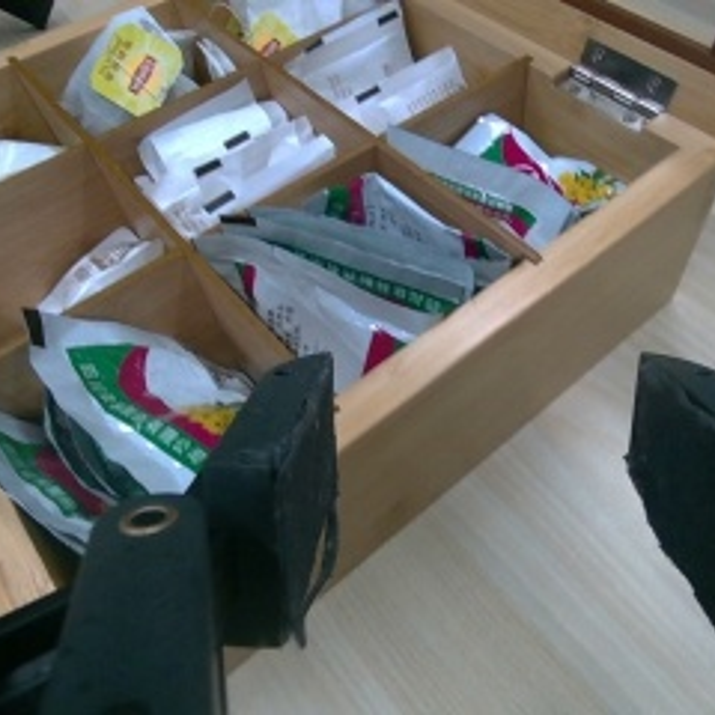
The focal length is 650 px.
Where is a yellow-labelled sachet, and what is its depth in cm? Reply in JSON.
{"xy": [138, 67], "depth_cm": 23.2}
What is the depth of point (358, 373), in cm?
17.9
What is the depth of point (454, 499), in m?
0.217
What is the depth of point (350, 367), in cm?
18.1
